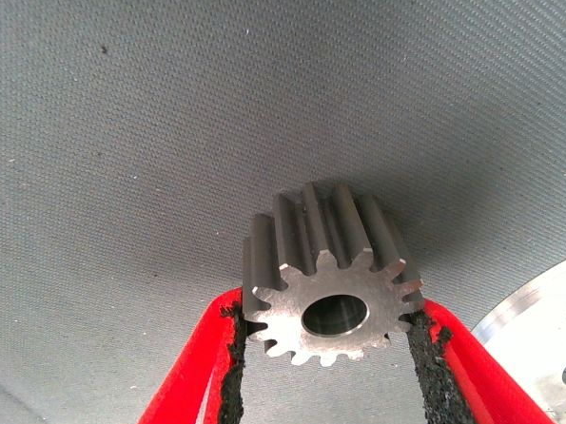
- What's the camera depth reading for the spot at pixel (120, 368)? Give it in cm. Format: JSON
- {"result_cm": 13.0}
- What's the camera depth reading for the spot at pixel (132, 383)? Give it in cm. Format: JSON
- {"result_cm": 13.7}
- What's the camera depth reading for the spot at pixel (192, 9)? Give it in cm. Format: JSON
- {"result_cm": 6.6}
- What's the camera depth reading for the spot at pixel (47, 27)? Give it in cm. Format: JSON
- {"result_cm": 6.6}
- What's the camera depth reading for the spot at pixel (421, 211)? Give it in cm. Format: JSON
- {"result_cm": 9.8}
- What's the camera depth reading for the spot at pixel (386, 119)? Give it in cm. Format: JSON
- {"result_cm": 8.1}
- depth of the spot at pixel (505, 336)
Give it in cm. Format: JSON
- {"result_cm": 12.7}
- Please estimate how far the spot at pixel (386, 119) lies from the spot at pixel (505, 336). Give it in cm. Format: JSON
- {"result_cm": 9.7}
